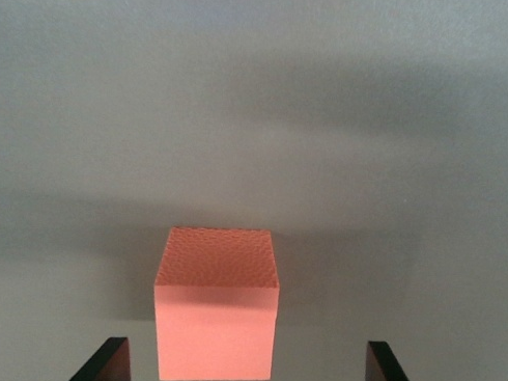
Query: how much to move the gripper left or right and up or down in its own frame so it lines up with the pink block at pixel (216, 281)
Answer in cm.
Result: 1.8 centimetres left / 2.4 centimetres up
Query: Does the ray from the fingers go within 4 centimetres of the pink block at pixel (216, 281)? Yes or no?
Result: yes
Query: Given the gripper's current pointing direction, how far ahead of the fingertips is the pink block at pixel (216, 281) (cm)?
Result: 3.4 centimetres
